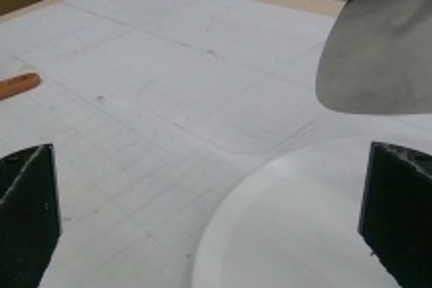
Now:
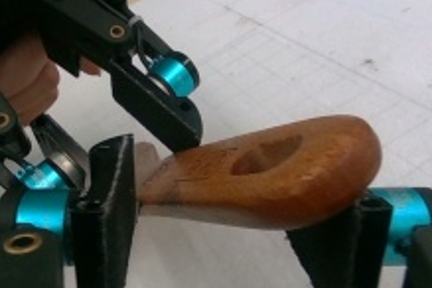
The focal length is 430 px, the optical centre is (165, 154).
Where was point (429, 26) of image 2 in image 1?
[139, 78]
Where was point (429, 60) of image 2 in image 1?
[133, 97]
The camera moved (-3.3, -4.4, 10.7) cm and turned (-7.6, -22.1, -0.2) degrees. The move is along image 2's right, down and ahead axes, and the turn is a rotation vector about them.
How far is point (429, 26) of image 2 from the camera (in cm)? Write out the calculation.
Same point in image 1: (139, 78)
Lens distortion: small
With the camera's turn undone = (139, 78) rotated by (7.6, 22.1, 0.2) degrees = (313, 11)
Parallax in x = 313 - 429 = -116 px
Pixels from centre = 313 - 165 = 148 px
Depth = (focal length * move right - pixels from centre * move ahead) / parallax = (430 * (-3.3) - 148 * 10.7) / (-116) = (-1419 - 1583.6) / (-116) = -3002.6 / (-116) = 25.9 cm
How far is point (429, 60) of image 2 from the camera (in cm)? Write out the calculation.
Same point in image 1: (133, 97)
Lens distortion: small
With the camera's turn undone = (133, 97) rotated by (7.6, 22.1, 0.2) degrees = (306, 33)
Parallax in x = 306 - 429 = -123 px
Pixels from centre = 306 - 165 = 141 px
Depth = (focal length * move right - pixels from centre * move ahead) / parallax = (430 * (-3.3) - 141 * 10.7) / (-123) = (-1419 - 1508.7) / (-123) = -2927.7 / (-123) = 23.8 cm
